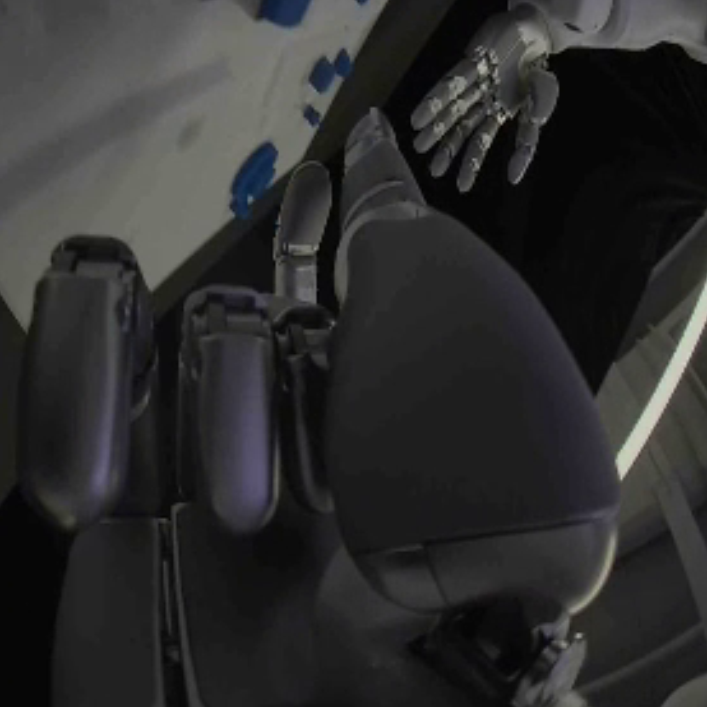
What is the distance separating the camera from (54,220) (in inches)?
3.98

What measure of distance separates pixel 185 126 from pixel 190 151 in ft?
0.085

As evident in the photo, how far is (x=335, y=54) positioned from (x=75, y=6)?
0.818 ft

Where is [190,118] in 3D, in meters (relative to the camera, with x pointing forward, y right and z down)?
(0.145, -0.085, -0.093)

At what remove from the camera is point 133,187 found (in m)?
0.142

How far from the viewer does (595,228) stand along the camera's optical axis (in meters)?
0.749

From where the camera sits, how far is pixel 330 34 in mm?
214

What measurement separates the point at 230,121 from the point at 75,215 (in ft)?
0.373

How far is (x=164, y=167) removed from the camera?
0.510 ft

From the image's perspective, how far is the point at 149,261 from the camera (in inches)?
8.94

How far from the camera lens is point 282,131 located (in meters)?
0.292

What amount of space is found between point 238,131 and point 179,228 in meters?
0.080

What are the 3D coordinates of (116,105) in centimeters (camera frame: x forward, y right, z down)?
(9.5, -9.0, -7.0)

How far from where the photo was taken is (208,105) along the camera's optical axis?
0.498 feet

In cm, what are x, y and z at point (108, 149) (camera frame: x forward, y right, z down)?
(10.7, -10.0, -6.1)

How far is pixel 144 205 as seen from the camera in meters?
0.163
